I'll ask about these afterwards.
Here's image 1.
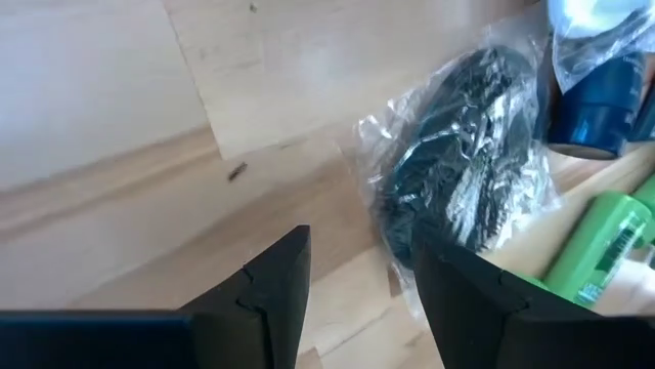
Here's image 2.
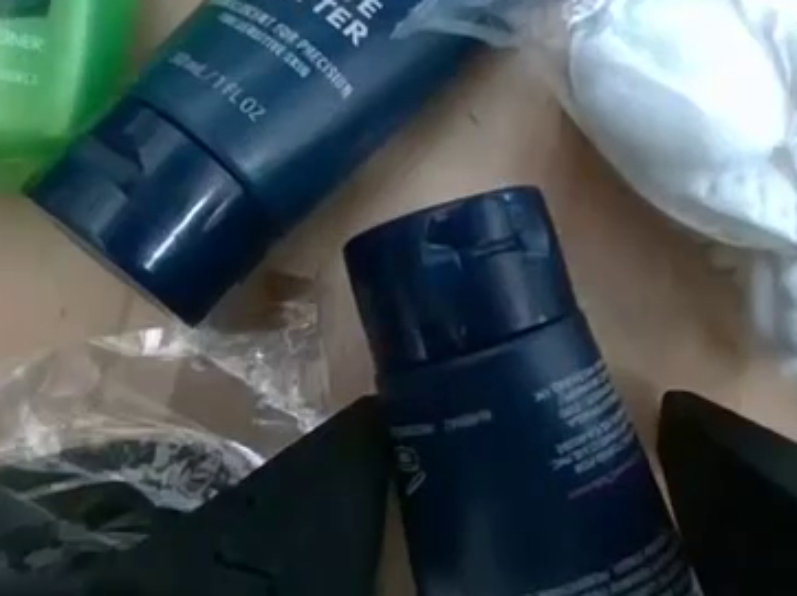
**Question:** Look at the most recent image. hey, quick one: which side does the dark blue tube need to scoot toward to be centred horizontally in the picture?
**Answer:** left

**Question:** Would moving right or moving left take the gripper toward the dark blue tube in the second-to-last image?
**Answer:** right

